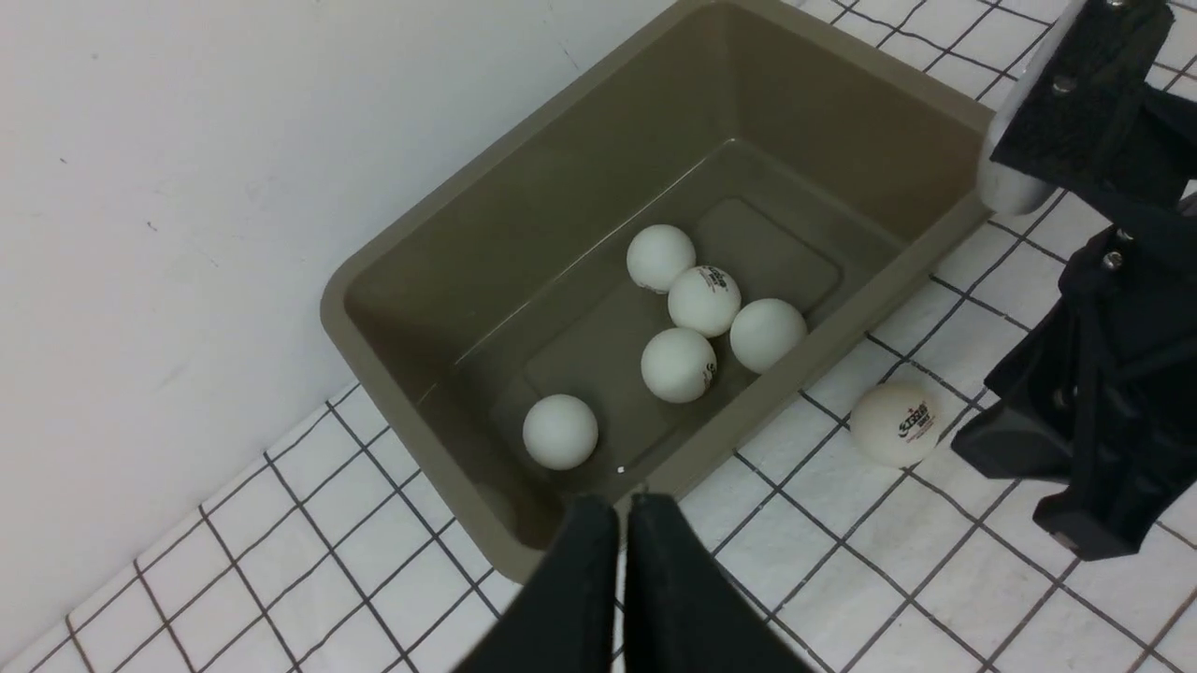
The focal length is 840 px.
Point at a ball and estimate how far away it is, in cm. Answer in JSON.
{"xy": [558, 422], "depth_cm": 43.3}
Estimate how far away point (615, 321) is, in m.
0.495
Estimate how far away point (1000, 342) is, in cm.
42.9
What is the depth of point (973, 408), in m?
0.415
